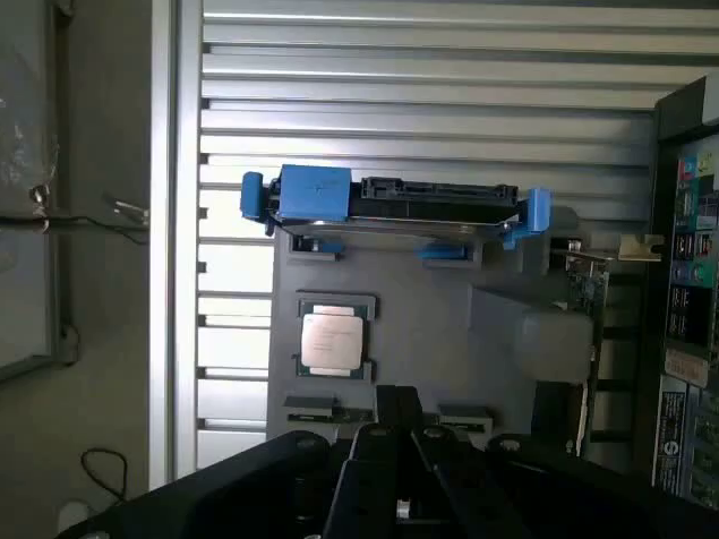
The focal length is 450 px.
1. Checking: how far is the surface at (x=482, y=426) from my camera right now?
Roughly 30.3 centimeters from the viewpoint.
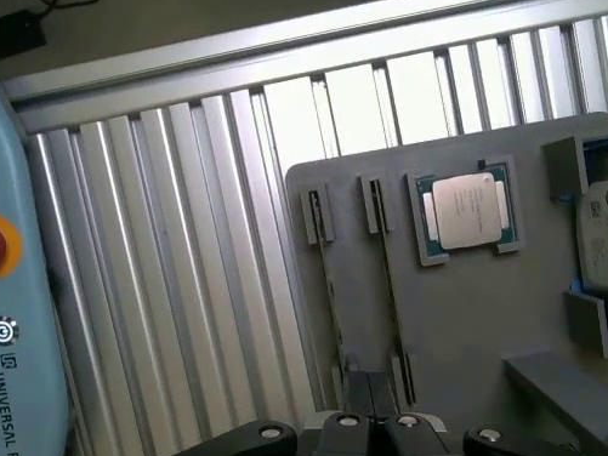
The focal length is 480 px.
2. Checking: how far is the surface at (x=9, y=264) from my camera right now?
Roughly 27.5 centimeters from the viewpoint.
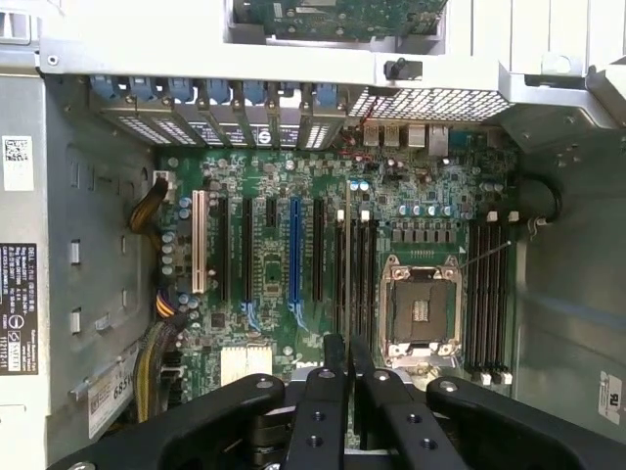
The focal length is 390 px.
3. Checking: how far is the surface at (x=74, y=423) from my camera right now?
Roughly 21.5 centimeters from the viewpoint.
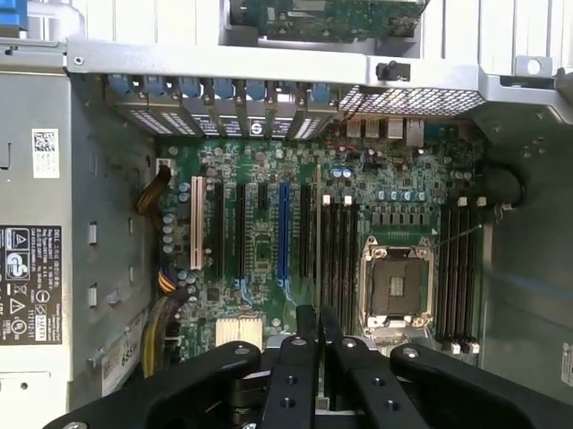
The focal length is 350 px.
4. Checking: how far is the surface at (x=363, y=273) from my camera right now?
Roughly 35.4 centimeters from the viewpoint.
